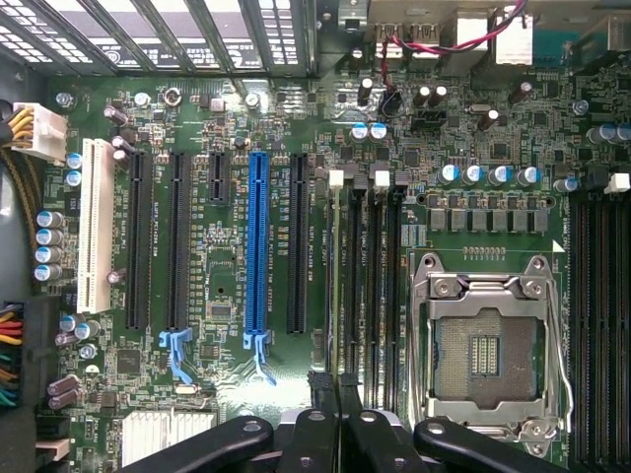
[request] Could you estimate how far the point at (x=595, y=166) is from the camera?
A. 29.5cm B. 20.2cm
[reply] B.
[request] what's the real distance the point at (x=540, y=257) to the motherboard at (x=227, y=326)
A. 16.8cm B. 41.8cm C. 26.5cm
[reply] A.
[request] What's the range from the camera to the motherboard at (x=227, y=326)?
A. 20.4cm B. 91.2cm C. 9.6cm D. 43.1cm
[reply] A.
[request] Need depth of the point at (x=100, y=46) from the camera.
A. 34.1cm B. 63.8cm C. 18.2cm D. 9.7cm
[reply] C.
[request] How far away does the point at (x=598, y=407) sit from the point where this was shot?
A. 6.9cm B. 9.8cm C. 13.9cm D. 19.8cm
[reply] D.
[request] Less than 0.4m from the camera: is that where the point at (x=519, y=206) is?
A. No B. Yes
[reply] B.
